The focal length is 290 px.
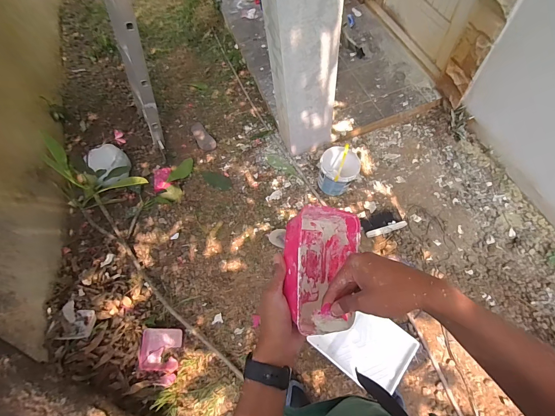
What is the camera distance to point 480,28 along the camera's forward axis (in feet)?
4.373

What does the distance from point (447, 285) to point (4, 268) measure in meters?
1.502

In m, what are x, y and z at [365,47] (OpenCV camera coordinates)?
(0.602, -1.093, 1.985)

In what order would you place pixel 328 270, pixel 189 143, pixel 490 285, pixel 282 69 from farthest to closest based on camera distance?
1. pixel 189 143
2. pixel 490 285
3. pixel 282 69
4. pixel 328 270

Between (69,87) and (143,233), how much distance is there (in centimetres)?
135.0

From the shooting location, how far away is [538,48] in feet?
3.883

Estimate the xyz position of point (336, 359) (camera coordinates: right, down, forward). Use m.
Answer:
(0.247, 0.630, 1.212)

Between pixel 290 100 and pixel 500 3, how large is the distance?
0.958m

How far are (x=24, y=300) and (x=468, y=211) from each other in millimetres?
2056

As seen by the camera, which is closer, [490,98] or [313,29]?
[313,29]

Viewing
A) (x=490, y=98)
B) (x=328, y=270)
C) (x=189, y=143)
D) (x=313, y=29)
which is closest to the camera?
(x=328, y=270)

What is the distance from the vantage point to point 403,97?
5.727 feet

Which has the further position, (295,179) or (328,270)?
(295,179)

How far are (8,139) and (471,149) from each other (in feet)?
7.700

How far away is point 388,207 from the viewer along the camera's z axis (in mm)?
1555

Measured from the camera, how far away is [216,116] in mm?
1936

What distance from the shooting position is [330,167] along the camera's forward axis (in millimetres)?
1562

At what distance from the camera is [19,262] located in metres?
1.238

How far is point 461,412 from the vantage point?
3.622 ft

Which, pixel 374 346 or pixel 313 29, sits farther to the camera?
pixel 374 346

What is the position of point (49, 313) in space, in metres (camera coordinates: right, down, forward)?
(-0.953, 0.443, 1.274)

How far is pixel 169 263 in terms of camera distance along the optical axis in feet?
4.864

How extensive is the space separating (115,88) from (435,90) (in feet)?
6.849
